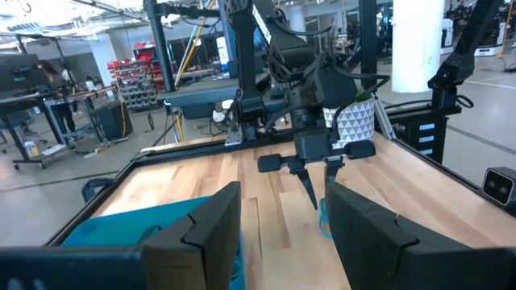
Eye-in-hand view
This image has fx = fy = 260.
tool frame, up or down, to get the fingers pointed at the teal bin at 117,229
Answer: Down
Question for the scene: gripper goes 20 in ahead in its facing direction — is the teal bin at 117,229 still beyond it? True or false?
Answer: False
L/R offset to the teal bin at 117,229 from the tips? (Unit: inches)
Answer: Left by 9.8 in
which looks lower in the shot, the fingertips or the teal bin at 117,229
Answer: The teal bin at 117,229
